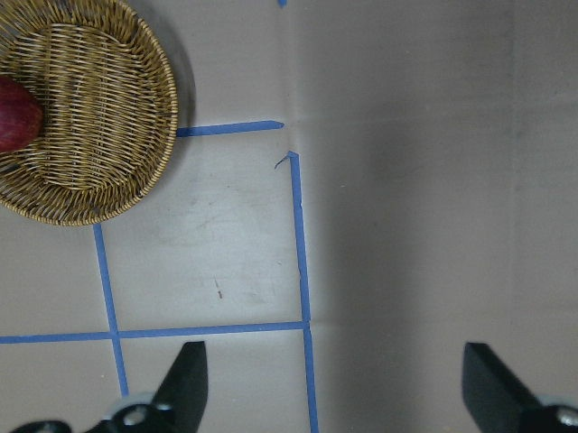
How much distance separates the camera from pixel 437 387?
50.9cm

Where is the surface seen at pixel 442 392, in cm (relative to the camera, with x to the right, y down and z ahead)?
(18.3, 21.7, 51.0)

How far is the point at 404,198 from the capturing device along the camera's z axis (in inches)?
18.52

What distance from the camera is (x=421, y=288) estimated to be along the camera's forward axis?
0.487 m

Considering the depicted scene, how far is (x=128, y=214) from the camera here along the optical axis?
48.8 centimetres

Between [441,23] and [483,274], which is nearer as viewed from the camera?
[441,23]

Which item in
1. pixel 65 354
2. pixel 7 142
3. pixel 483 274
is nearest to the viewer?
pixel 7 142

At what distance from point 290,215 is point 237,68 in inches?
6.76

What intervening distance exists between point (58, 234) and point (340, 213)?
334 mm

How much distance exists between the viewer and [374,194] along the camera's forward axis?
0.471 metres

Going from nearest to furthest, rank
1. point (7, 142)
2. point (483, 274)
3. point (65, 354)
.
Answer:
1. point (7, 142)
2. point (483, 274)
3. point (65, 354)

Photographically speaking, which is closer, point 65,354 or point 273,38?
point 273,38

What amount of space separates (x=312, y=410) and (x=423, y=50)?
443 mm

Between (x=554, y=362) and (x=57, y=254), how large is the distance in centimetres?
60.7

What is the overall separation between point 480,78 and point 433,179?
117mm

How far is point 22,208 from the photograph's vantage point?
1.499ft

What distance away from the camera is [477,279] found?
482mm

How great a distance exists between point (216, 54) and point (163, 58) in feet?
0.196

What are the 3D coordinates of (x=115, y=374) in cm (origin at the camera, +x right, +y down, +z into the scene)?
(-22.5, 20.1, 52.6)

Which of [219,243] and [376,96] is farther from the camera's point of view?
[219,243]

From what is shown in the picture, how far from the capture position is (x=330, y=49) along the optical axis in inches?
17.57

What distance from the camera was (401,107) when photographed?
0.453 meters

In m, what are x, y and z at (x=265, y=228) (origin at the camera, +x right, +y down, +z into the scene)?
(-0.033, 0.015, 0.484)
